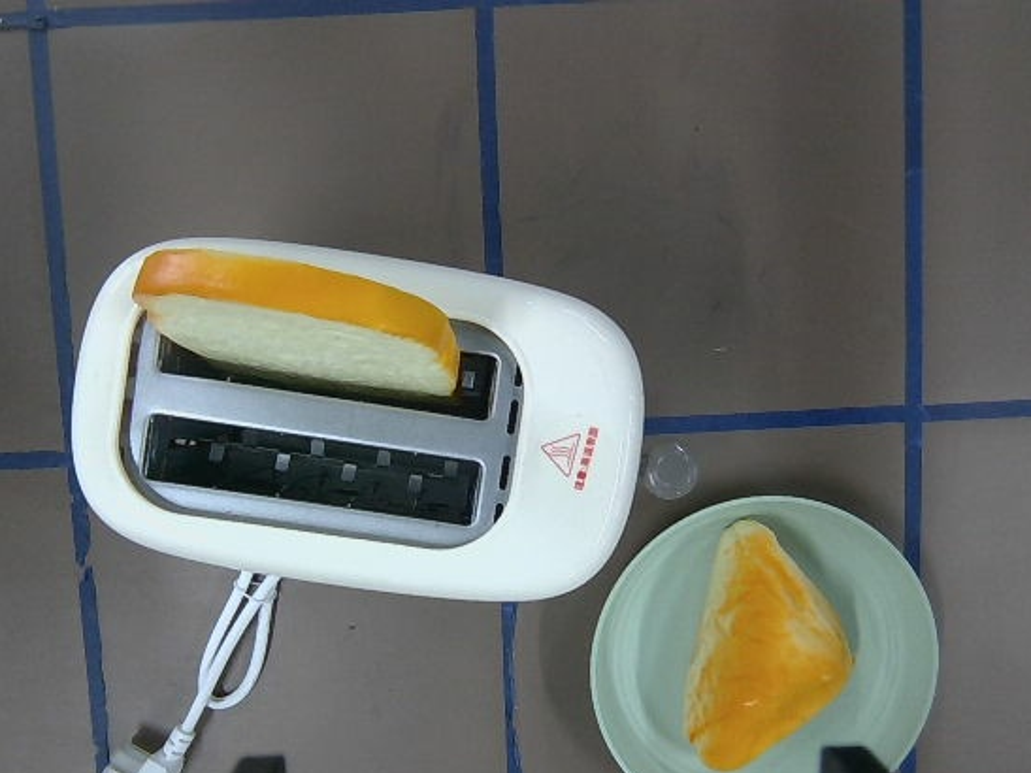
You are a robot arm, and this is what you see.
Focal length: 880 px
Prompt: Determine whether the toaster at (489, 491) is wider than 2 inches.
(A) Yes
(B) No
Response: A

Prompt: How far into the scene is the toaster at (489, 491), counting from the camera?
(A) 7 inches
(B) 27 inches
(C) 13 inches
(D) 54 inches
Response: C

Prompt: how long the toaster at (489, 491) is?
(A) 5 inches
(B) 9 inches
(C) 25 inches
(D) 15 inches
Response: B

